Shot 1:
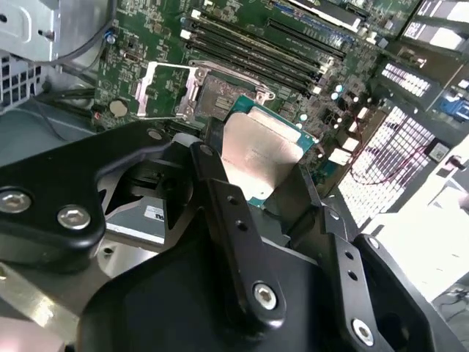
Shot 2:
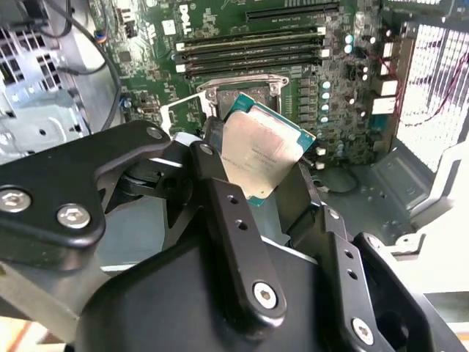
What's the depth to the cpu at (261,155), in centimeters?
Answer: 14.8 cm
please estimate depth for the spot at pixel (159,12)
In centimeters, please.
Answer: 28.6 cm
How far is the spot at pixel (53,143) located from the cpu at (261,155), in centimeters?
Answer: 22.6 cm
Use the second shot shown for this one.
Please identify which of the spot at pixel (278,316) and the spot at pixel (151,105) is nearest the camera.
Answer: the spot at pixel (278,316)
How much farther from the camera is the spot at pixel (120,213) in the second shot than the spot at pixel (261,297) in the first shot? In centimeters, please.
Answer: 28.7 cm
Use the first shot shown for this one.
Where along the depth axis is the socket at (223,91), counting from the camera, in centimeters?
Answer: 32.9 cm
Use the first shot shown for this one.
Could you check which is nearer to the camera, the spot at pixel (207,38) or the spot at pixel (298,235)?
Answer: the spot at pixel (298,235)
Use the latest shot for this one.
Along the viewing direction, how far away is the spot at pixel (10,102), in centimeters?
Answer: 25.6 cm
